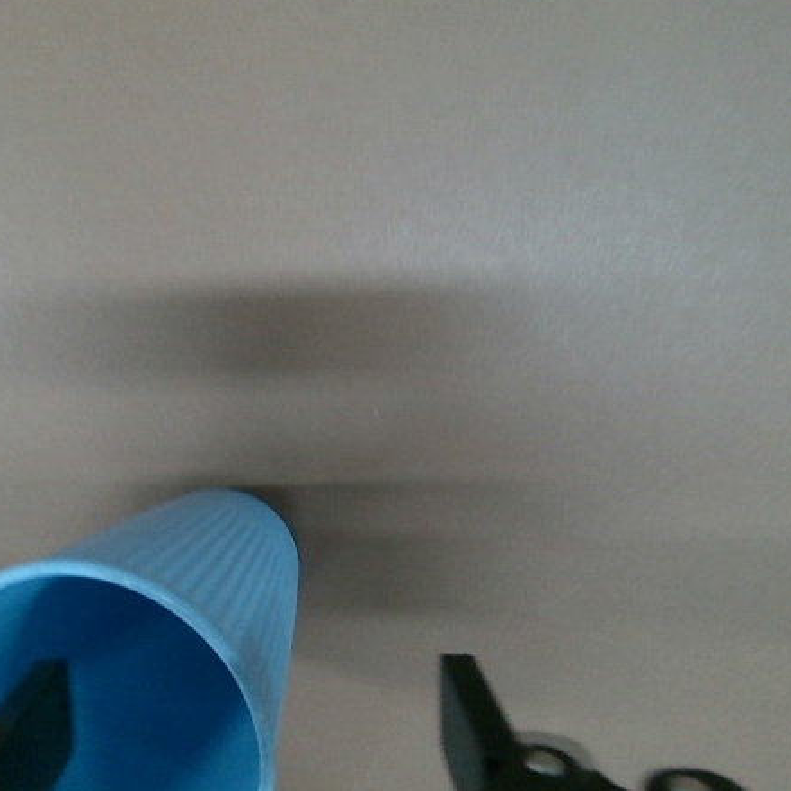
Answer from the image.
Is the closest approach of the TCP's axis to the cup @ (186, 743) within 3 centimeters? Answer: Nope.
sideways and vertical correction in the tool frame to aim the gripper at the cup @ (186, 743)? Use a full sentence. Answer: Aligning the claw with the cup @ (186, 743) in gripper coordinates takes 2.1 centimeters left and 3.5 centimeters down.
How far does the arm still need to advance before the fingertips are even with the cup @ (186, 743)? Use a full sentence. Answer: The remaining forward travel before the fingers are even with the cup @ (186, 743) is 2.8 centimeters.
